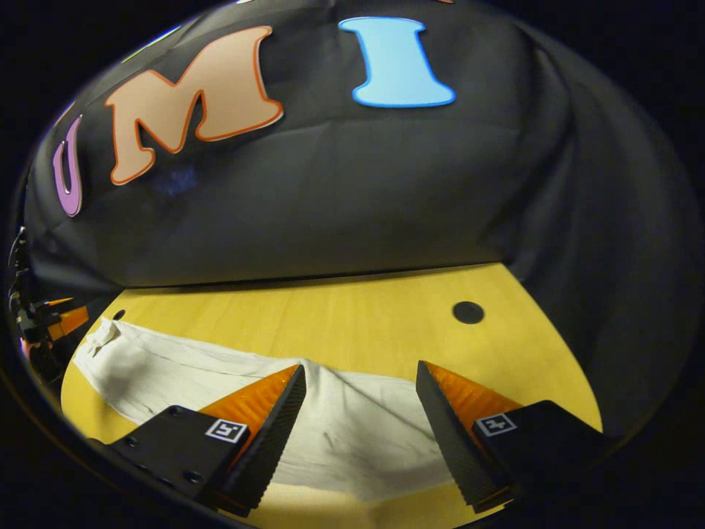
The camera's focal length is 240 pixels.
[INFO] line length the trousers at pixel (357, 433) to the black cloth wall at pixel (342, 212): 308 mm
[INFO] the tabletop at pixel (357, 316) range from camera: 343 mm
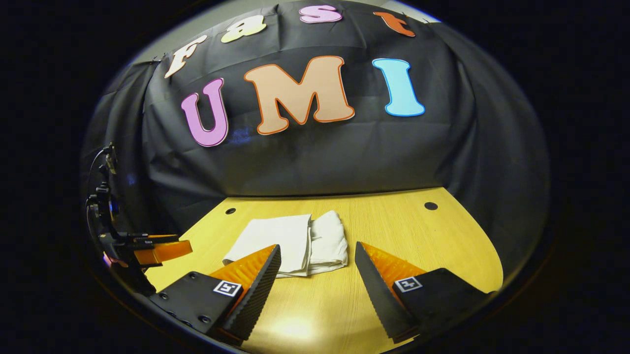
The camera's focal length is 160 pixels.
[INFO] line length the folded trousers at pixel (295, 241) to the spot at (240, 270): 310 mm
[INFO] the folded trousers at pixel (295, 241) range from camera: 383 mm
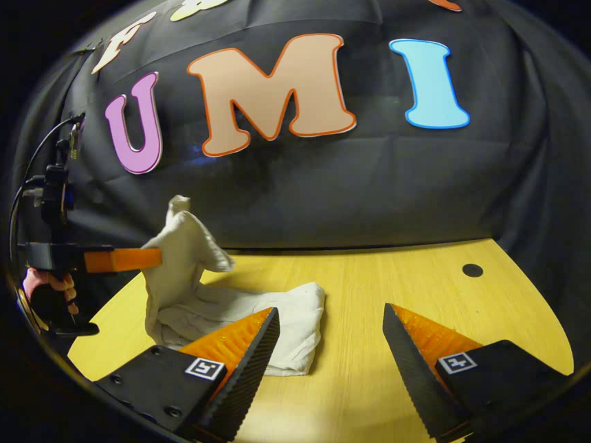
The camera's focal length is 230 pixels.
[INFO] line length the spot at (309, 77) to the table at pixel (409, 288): 514 mm
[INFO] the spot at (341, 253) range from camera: 527 mm
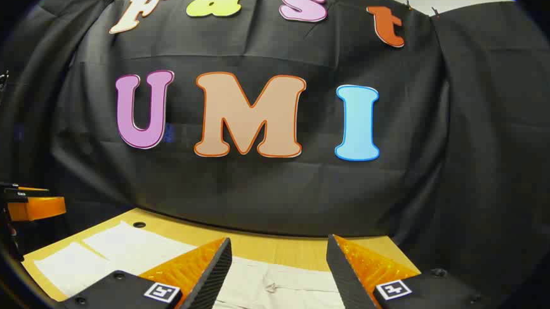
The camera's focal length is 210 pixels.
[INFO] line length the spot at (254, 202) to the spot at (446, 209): 682 mm
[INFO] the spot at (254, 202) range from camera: 621 mm
